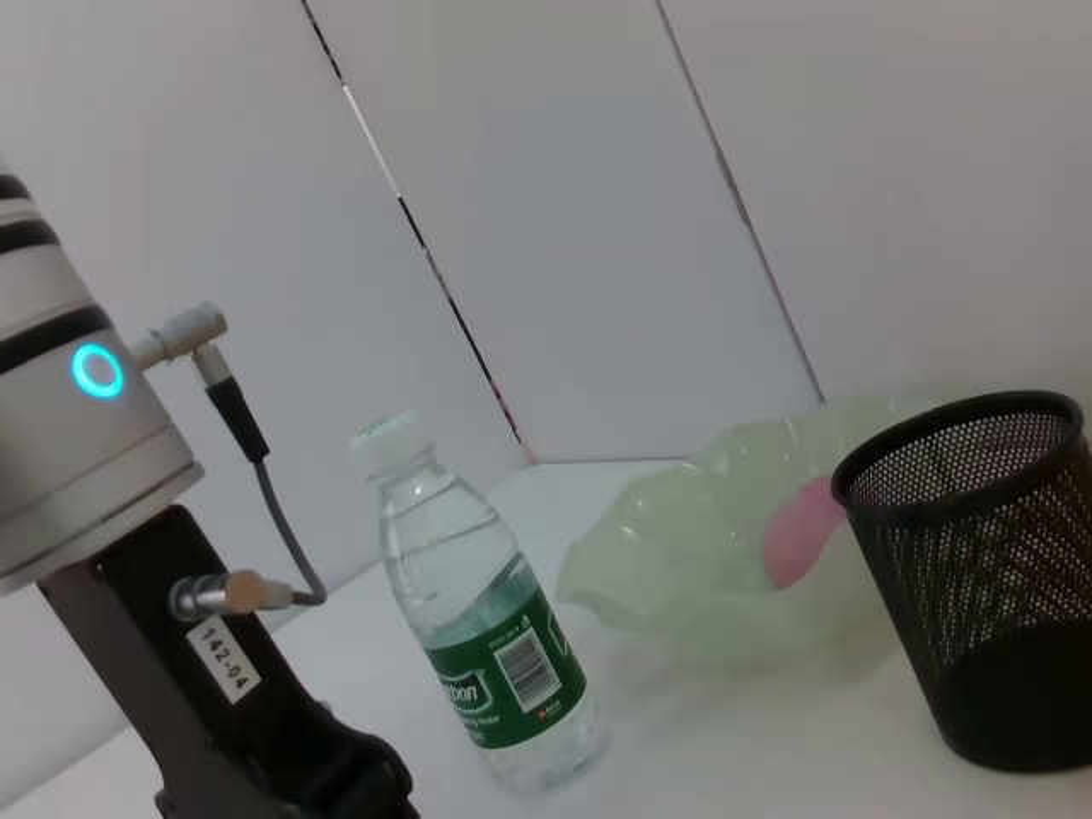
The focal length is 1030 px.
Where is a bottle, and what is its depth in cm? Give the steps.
Position in the image: (468, 592)
Edge pixels: (381, 423), (563, 780)
Size in the image = √((563 − 381)² + (780 − 423)²) = 401 px
Physical size ≈ 17.7 cm
Distance from the camera = focal length × physical size ÷ size in the image = 1030 × 17.7 ÷ 401 = 45.5 cm
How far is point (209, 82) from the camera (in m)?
0.86
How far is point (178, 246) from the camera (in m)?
0.85
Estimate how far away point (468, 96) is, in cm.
79.6
